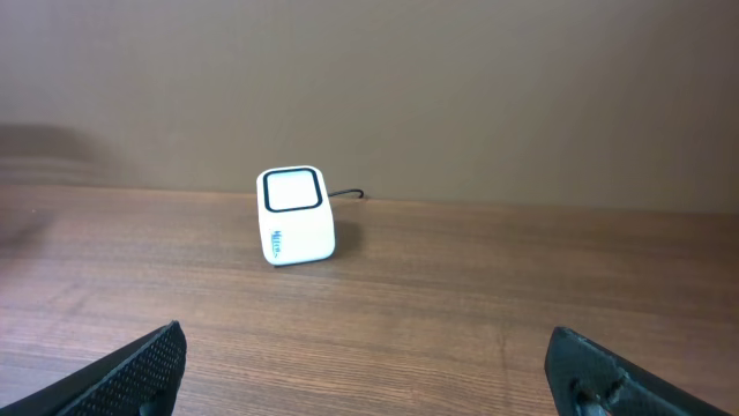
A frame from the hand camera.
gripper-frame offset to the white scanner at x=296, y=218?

Left: 3.5 in, down: 5.3 in, forward: 13.5 in.

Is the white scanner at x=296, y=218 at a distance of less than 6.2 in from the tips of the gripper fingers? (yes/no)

No.

